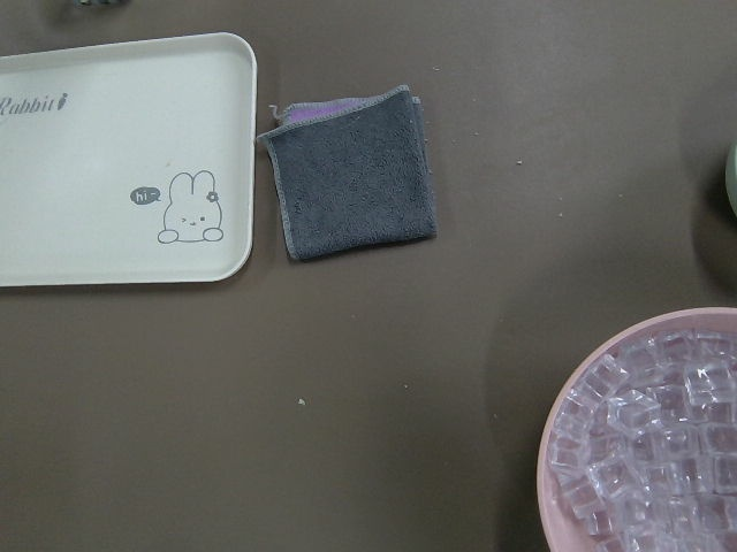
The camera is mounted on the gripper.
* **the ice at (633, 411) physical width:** 3.2 centimetres
